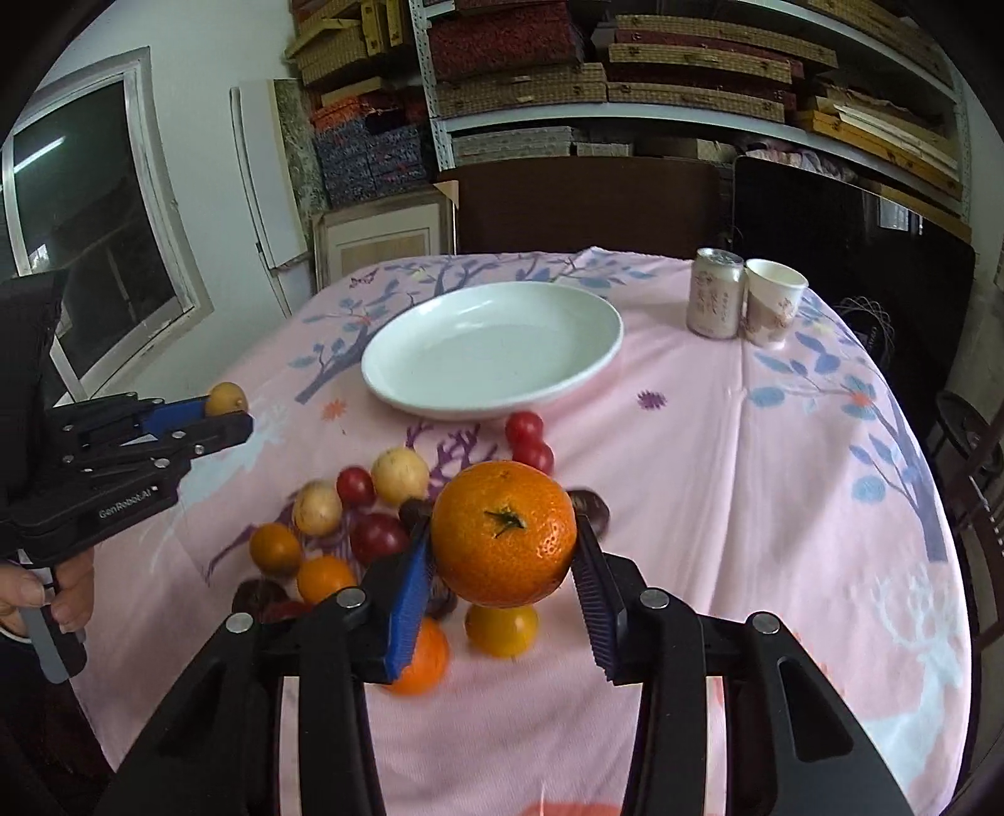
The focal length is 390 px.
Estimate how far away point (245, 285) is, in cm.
113.4
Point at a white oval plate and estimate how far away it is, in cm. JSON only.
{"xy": [493, 349], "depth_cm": 39.0}
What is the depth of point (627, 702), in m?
0.150
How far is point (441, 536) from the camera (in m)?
0.101
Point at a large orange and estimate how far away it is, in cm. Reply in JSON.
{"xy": [503, 522], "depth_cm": 9.8}
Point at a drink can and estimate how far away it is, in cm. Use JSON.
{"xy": [716, 273], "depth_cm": 32.9}
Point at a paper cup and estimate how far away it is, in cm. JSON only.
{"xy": [775, 287], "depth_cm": 29.5}
